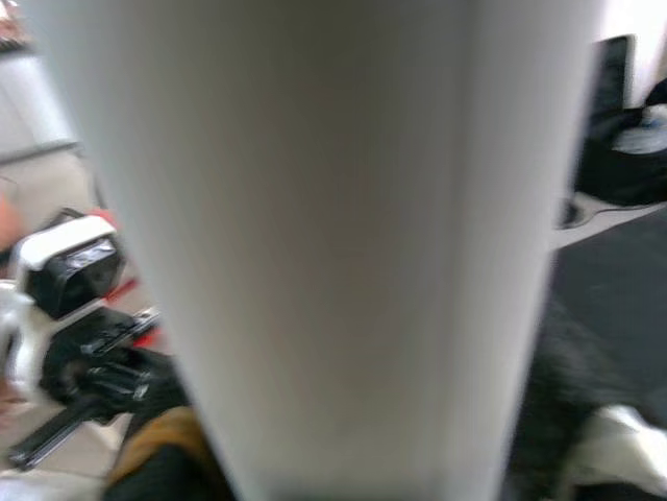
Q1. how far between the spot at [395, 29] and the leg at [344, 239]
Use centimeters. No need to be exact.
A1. 2

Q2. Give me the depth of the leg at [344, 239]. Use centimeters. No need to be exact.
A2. 5

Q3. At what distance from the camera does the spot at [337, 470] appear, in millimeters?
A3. 62

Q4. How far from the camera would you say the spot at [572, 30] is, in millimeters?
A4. 43

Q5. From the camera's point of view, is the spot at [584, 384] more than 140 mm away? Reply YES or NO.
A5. NO

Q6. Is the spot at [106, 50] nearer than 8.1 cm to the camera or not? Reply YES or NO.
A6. YES

